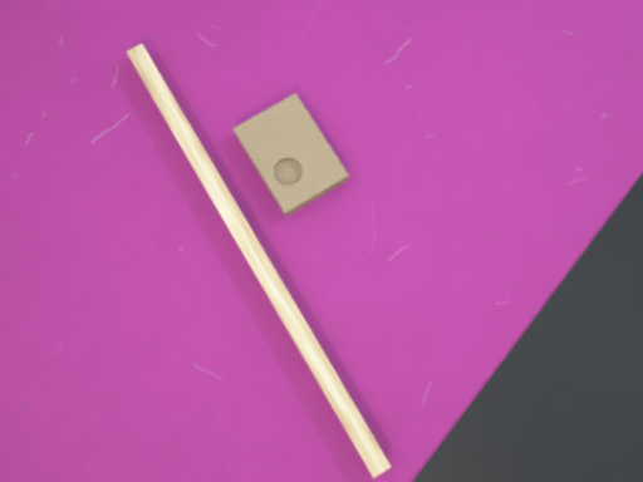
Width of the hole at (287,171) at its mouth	1.7 centimeters
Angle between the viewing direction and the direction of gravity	11°
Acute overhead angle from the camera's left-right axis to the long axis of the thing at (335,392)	59°
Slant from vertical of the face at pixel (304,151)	90°
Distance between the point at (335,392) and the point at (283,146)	14.4 centimeters
